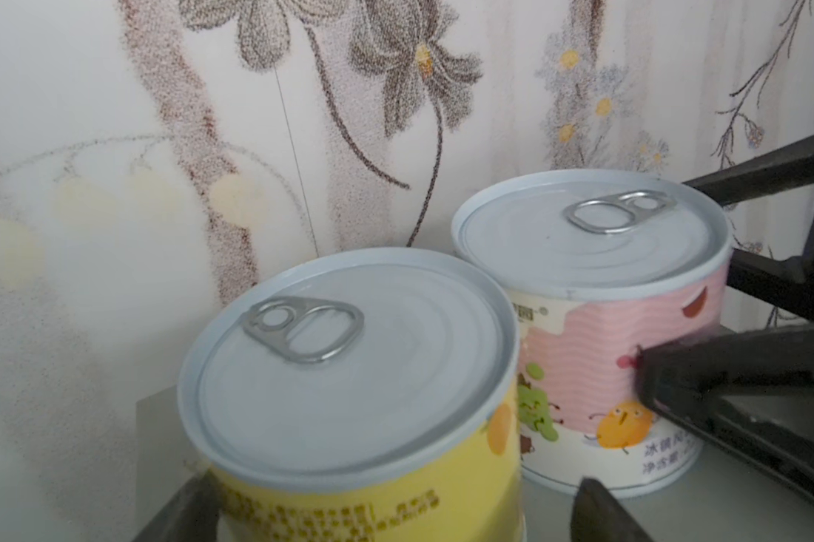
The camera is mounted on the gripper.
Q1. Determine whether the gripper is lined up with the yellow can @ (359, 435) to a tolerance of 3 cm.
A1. yes

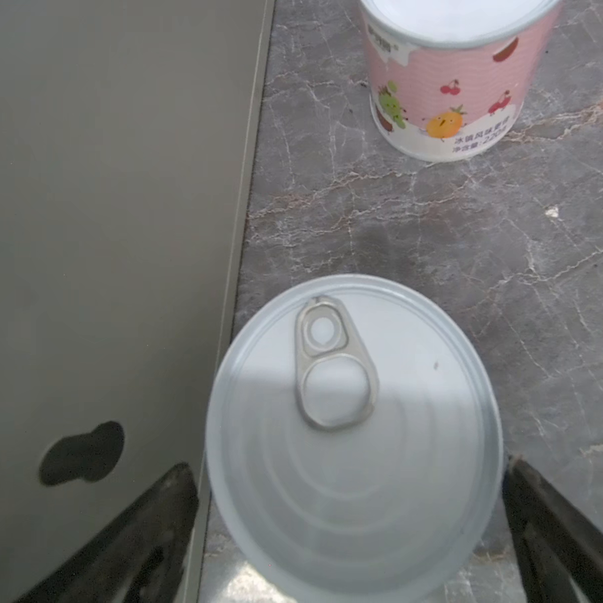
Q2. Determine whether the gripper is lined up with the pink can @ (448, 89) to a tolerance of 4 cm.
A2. no

